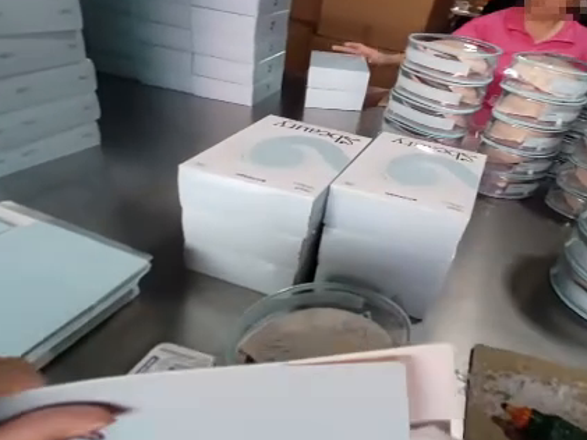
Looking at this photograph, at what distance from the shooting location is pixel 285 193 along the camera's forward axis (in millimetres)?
421

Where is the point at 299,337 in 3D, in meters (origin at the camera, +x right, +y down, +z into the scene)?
(0.011, 0.136, 0.451)

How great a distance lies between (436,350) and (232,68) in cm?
96.8

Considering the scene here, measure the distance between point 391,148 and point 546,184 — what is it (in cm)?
40.9

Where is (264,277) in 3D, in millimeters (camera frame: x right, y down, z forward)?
(-26, 78, 531)

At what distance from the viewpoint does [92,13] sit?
1007mm

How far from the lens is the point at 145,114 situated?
1.263m

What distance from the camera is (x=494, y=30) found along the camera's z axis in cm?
111.7

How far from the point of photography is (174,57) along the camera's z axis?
1.025 metres

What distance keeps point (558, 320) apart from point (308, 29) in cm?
215.1

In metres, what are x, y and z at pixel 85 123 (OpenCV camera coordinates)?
(-0.340, -0.222, 0.812)

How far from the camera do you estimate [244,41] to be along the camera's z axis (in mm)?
904

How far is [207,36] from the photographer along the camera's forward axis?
932 mm

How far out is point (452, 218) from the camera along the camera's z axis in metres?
0.398

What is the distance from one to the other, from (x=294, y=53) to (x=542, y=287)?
2.061 metres

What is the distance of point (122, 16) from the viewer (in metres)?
0.972
